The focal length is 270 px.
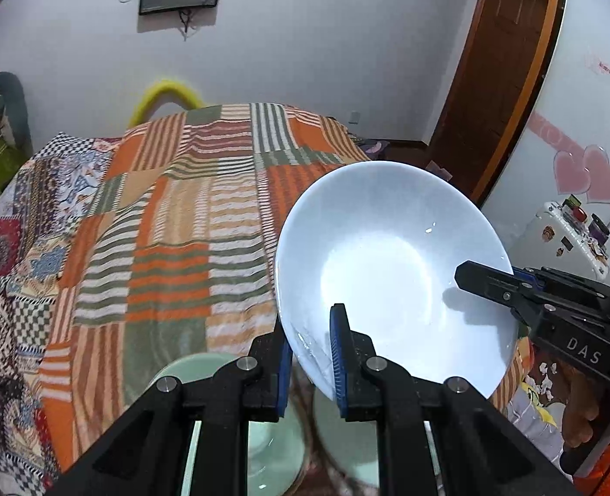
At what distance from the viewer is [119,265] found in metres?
0.31

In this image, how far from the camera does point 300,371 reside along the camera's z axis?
10.04 inches

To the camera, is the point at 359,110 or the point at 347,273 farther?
the point at 359,110

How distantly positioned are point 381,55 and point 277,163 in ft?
5.19

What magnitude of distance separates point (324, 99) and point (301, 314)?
1.78 metres

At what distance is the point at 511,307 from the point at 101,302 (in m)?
0.42

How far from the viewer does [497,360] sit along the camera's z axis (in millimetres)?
117

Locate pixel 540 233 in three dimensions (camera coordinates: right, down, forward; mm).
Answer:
(800, -45, 640)

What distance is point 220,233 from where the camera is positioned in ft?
1.21

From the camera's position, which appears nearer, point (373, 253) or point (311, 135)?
point (373, 253)

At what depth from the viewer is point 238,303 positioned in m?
0.30

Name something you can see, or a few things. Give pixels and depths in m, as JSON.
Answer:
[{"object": "white bowl", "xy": [394, 276], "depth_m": 0.162}, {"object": "striped patchwork blanket", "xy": [175, 223], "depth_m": 0.367}, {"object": "pale green dishes", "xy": [270, 445], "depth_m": 0.197}]

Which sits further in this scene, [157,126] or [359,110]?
[359,110]

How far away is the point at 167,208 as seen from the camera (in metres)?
0.38

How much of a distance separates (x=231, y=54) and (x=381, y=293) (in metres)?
1.51

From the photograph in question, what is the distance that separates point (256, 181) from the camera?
44.3 centimetres

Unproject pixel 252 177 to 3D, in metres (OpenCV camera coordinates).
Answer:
(-0.094, -0.125, 0.458)

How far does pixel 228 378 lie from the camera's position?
7.0 cm
